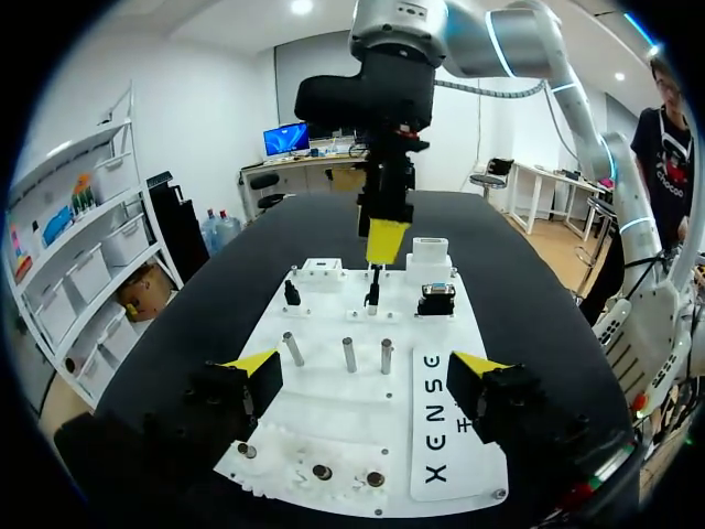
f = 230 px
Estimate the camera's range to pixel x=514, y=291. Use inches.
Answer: 10.9 inches
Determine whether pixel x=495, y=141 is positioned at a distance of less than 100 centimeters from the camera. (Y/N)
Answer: N
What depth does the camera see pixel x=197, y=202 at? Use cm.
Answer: 170.5 centimeters
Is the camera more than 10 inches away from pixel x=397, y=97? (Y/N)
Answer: N
